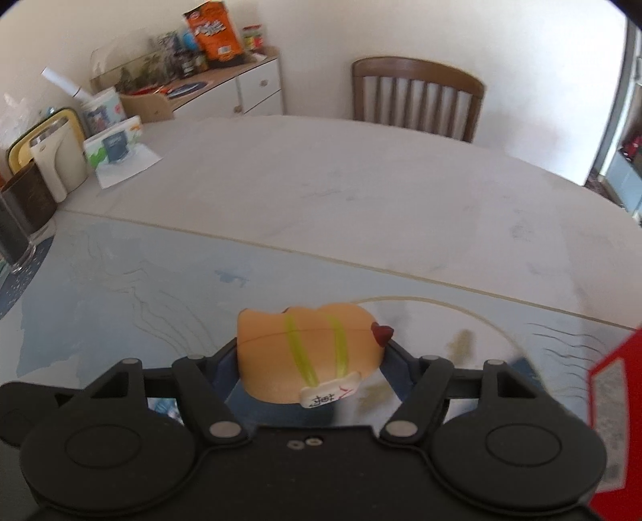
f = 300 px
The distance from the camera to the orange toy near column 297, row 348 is 11.2 cm.
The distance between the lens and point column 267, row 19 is 78.3 cm.
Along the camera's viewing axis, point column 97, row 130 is 47.3 cm out.
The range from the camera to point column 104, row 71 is 51.5 cm.
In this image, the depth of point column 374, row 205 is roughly 30.2 cm.
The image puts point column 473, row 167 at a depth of 35.2 cm.
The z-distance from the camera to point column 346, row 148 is 38.6 cm.
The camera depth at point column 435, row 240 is 26.8 cm.
